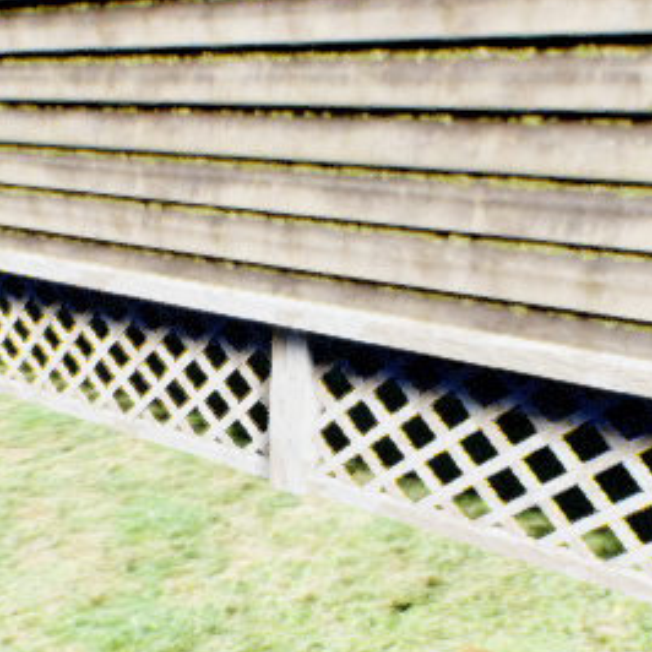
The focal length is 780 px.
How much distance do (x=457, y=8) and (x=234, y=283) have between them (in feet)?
5.17

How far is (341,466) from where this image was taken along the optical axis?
13.6ft

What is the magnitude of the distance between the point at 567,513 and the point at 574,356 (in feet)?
4.29

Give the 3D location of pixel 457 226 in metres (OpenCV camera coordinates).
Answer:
(0.52, -0.38, 3.43)

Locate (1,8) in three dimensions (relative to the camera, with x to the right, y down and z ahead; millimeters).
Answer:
(-1778, -1681, 4405)

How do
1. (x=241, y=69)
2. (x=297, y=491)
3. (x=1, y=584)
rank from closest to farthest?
(x=1, y=584) < (x=241, y=69) < (x=297, y=491)

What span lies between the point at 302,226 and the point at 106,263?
1345 mm

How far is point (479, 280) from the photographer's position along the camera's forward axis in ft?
11.3

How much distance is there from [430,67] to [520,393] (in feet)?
4.53

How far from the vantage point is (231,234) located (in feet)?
13.1

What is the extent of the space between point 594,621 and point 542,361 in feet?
3.70

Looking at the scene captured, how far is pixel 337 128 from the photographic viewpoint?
141 inches

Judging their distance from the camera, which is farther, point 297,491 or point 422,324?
point 297,491

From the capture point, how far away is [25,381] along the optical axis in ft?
17.5

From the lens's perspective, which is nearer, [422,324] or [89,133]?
[422,324]

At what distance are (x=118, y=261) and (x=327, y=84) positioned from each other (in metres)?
1.59

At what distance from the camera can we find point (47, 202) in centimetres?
461

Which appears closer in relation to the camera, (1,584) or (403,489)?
(1,584)

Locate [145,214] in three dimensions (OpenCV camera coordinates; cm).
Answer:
(-98, -57, 426)

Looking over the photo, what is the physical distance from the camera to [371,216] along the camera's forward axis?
361 cm

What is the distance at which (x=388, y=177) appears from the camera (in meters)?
3.53

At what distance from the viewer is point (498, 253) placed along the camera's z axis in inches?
133

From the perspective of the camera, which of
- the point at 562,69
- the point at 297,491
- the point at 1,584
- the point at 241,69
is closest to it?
the point at 562,69
